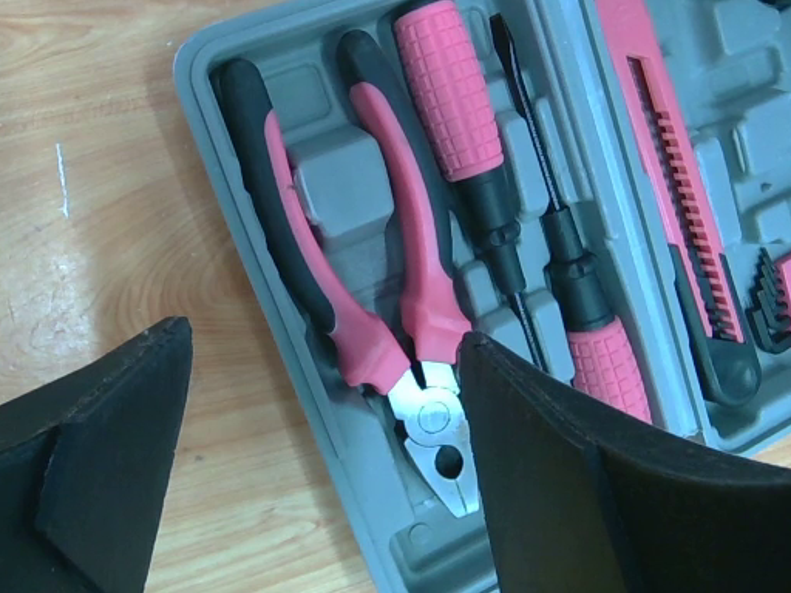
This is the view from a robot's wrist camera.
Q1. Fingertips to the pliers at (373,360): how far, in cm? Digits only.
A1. 4.7

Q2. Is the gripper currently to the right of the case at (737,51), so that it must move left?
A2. no

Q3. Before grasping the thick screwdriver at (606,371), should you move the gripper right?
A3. yes

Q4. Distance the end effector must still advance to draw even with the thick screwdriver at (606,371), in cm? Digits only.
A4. 2.5

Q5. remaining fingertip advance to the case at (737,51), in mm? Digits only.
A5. 119

